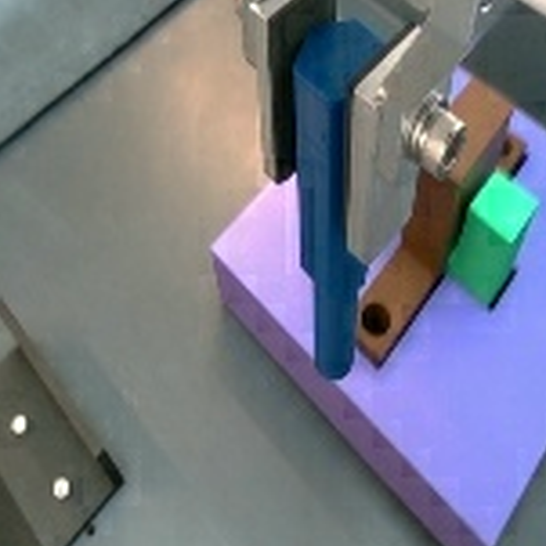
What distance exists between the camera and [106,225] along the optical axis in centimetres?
47.9

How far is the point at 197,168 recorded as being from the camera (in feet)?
1.64

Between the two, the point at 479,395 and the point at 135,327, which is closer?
the point at 479,395

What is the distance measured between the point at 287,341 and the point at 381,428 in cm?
7.7

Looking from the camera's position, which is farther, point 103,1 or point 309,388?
point 103,1

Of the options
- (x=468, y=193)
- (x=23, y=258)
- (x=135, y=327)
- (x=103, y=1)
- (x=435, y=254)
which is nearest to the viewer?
(x=468, y=193)

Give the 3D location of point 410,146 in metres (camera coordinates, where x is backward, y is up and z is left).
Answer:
(-0.113, 0.019, -0.028)

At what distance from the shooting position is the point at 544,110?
1.622ft

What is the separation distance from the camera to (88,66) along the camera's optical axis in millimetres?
553

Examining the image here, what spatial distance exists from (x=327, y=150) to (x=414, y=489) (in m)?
0.25

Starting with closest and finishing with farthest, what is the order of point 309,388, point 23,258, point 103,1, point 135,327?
point 309,388, point 135,327, point 23,258, point 103,1

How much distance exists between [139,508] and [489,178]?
0.917ft

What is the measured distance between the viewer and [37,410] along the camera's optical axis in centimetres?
40.5

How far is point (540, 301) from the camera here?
36.3cm

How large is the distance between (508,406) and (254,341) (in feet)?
0.60

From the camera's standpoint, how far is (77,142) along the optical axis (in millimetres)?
520

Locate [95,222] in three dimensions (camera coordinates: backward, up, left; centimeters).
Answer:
(-48.0, 3.1, 14.7)

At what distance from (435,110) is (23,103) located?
49.8 centimetres

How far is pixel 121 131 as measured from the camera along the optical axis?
0.52 metres

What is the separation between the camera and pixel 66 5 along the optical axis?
543mm

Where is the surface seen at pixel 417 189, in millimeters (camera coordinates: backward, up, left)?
(-336, 37, -87)

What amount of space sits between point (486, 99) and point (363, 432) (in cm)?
17.0

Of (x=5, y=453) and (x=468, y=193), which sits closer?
(x=468, y=193)
